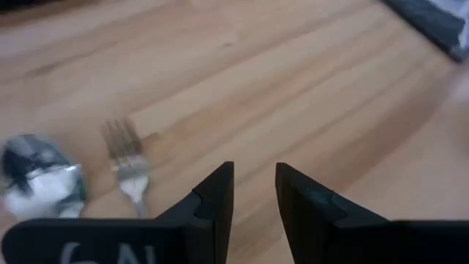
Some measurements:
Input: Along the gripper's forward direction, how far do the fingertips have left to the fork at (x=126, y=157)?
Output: 6.1 cm
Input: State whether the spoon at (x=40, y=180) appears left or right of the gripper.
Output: Left
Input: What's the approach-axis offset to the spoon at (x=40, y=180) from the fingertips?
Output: 3.0 cm
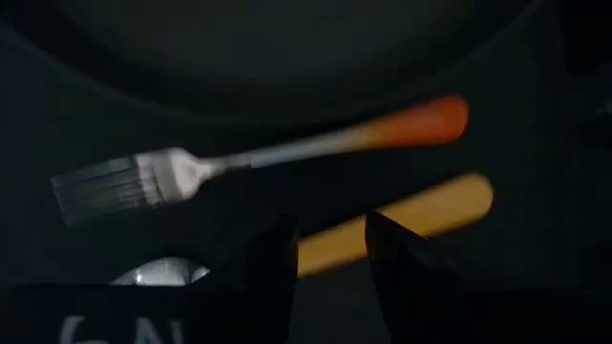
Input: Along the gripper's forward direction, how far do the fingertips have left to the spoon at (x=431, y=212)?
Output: 4.7 cm
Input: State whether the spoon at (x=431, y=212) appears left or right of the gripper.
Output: Right
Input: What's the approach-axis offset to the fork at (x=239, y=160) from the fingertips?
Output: 5.0 cm
